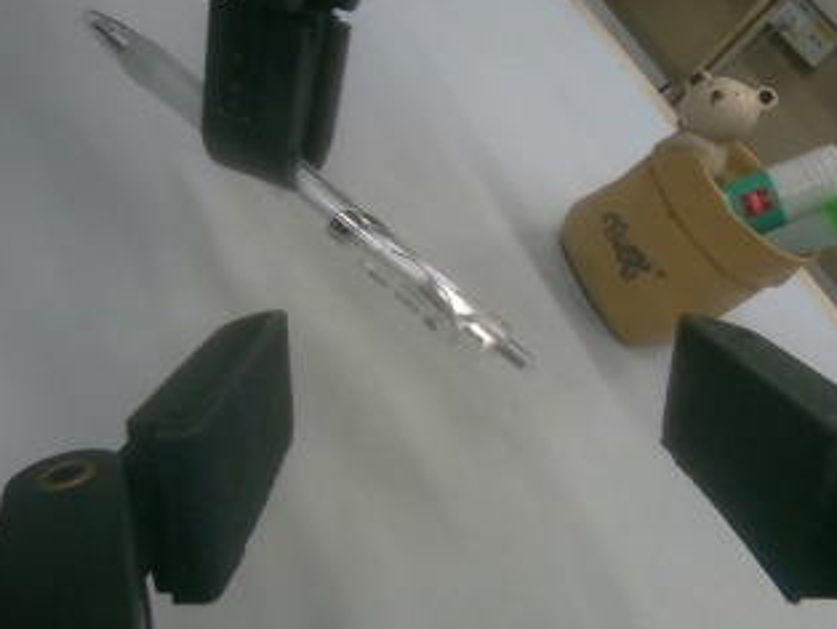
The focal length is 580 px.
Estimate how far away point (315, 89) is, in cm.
14.7
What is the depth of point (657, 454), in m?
0.238
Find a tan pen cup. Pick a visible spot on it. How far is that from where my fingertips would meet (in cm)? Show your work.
Where the fingertips would meet: at (471, 354), depth ≈ 11.2 cm
Tan pen cup: at (667, 259), depth ≈ 23.7 cm
Forward = object depth − fingertip depth = 23.7 − 11.2 = 12.5 cm
Right of the fingertips ≈ 9.1 cm
Down from the fingertips ≈ -2.9 cm
Total distance = √(forward² + right² + down²) = √(12.5² + 9.1² + (-2.9)²) = 15.7 cm
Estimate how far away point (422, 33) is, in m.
0.340
